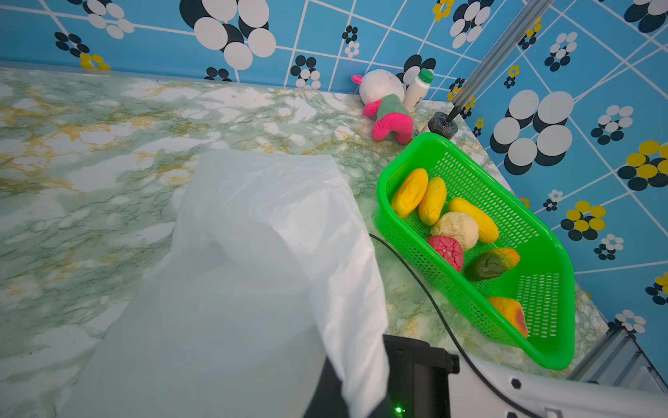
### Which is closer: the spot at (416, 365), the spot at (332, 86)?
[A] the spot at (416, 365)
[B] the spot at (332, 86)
A

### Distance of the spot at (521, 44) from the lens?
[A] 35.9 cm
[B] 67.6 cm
B

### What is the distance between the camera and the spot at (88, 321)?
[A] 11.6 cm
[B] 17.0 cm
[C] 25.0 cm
C

